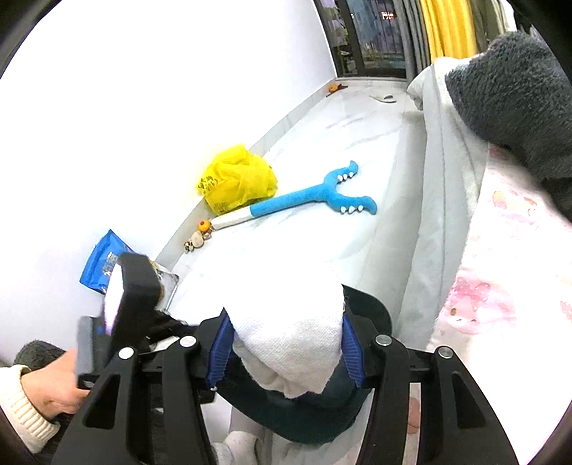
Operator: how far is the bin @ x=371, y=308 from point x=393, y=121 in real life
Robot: Approximately 46.9 inches.
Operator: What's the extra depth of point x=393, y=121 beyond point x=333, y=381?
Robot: Approximately 23.4 inches.
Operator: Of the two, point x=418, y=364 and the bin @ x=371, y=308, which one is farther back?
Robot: The bin @ x=371, y=308.
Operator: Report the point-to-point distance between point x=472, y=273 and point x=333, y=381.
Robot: Approximately 17.2 inches.
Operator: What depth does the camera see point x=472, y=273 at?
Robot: Approximately 4.3 inches.
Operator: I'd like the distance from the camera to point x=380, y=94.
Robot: Approximately 50.8 inches.
